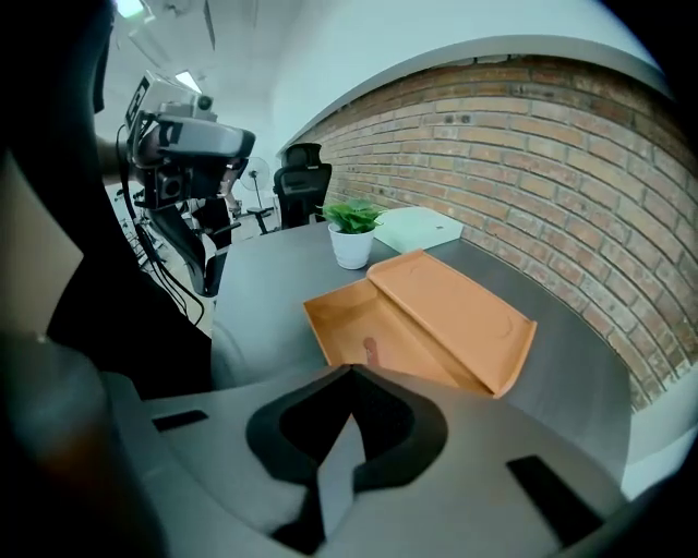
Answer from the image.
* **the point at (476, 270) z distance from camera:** 424 mm
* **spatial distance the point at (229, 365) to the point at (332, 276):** 286 mm
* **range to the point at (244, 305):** 323 mm
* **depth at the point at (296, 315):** 307 mm
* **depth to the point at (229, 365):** 217 mm
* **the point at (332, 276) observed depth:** 405 mm
